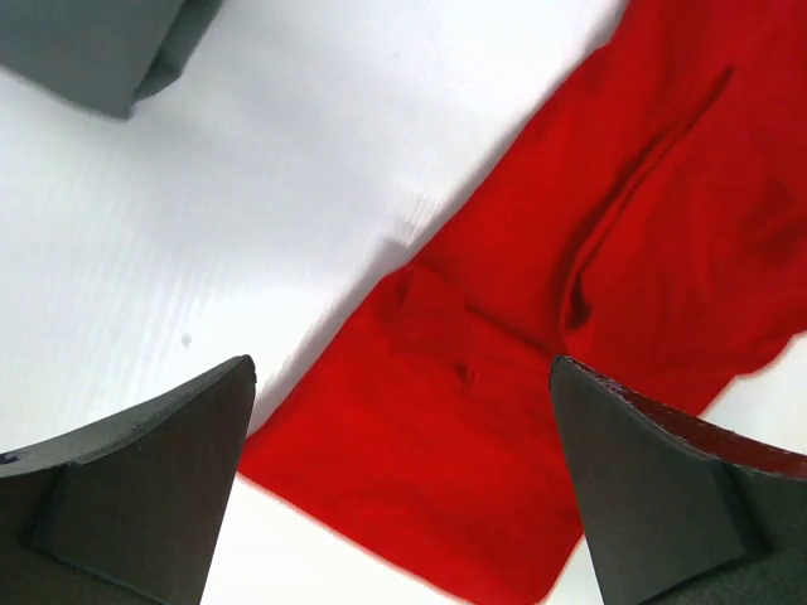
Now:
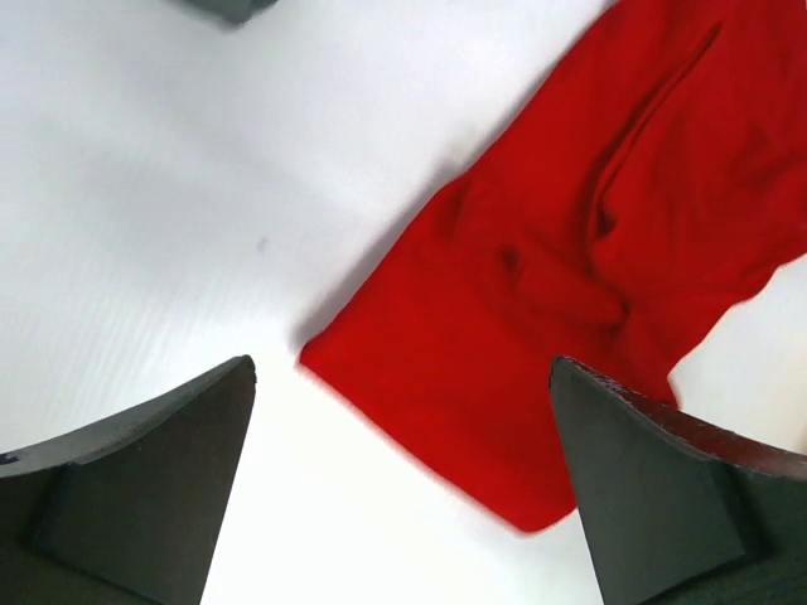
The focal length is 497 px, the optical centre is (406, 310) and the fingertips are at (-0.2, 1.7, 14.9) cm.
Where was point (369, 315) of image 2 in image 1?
[308, 413]
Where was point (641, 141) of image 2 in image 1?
[629, 209]
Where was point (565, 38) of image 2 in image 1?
[534, 96]
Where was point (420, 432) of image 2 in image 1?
[375, 529]
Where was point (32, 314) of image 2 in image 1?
out of view
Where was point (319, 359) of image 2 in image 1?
[256, 461]
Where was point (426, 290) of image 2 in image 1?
[372, 385]
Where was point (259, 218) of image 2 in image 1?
[179, 314]
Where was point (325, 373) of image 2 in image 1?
[264, 476]
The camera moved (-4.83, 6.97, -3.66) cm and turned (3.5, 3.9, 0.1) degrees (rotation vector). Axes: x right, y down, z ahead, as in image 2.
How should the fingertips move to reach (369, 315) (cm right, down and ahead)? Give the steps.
In image 1: (308, 413)
Lens distortion: small
Corrected for the turn = (308, 413) rotated by (-3.5, -3.9, -0.1) degrees = (271, 447)
Parallax in y = 447 - 315 = 132 px
Pixels from centre = 447 - 310 = 137 px
Depth = (focal length × move down - pixels from centre × move ahead) / parallax = (497 × 6.97 - 137 × (-3.66)) / 132 = (3464.09 - (-501.42)) / 132 = 3965.51 / 132 = 30.0 cm
Right of the camera = (x - centre x) × depth / focal length = (369 - 406) × 30.0 / 497 = -2.2 cm
Down from the camera = (y - centre y) × depth / focal length = (315 - 310) × 30.0 / 497 = 0.3 cm
Offset = (right, down, depth) - fingertips = (-2.2, 0.3, 30.0) - (-0.2, 1.7, 14.9) = (-2.0, -1.4, 15.1) cm
Between the fingers? no
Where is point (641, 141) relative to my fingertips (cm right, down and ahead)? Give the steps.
In image 1: (629, 209)
Lens distortion: small
Corrected for the turn = (629, 209) rotated by (-3.5, -3.9, -0.1) degrees = (587, 242)
Parallax in y = 242 - 141 = 101 px
Pixels from centre = 242 - 310 = -68 px
Depth = (focal length × move down - pixels from centre × move ahead) / parallax = (497 × 6.97 - (-68) × (-3.66)) / 101 = (3464.09 - 248.88) / 101 = 3215.21 / 101 = 31.8 cm
Right of the camera ≈ 15.2 cm
Down from the camera ≈ -10.9 cm
Offset = (right, down, depth) - fingertips = (15.2, -10.9, 31.8) - (-0.2, 1.7, 14.9) = (15.4, -12.6, 16.9) cm
Between the fingers? no
